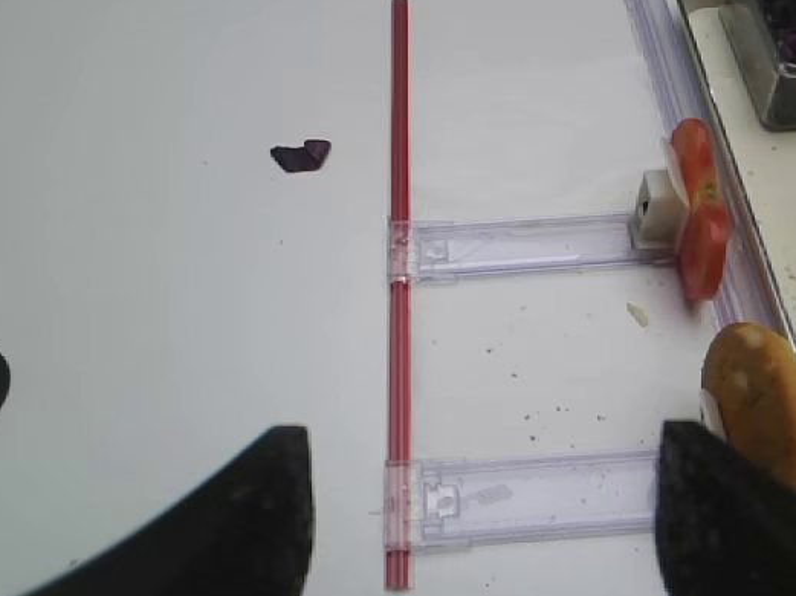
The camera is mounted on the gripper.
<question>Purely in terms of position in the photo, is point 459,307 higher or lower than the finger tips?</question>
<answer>In the photo, point 459,307 appears higher than the finger tips.</answer>
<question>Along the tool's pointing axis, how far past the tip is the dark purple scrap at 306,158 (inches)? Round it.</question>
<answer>Roughly 14in.</answer>
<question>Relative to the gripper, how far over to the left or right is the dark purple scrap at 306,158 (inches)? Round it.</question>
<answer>4in to the left to line up with the dark purple scrap at 306,158.</answer>
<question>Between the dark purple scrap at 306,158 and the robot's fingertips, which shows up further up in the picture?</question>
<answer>In the picture, the dark purple scrap at 306,158 appears further up.</answer>
